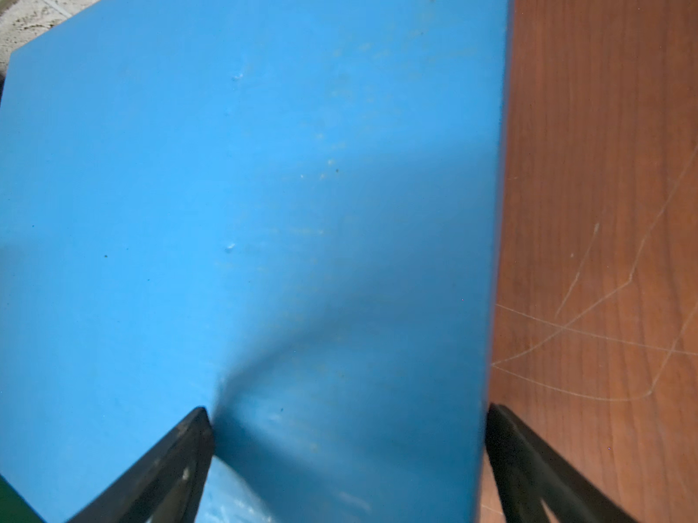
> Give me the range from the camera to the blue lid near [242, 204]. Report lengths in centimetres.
10 centimetres
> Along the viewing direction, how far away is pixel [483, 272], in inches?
3 inches
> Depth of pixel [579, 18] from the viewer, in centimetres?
16 centimetres
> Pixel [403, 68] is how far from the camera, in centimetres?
8 centimetres
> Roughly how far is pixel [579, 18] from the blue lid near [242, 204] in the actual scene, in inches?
8 inches
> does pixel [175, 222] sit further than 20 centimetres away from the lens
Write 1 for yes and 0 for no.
0
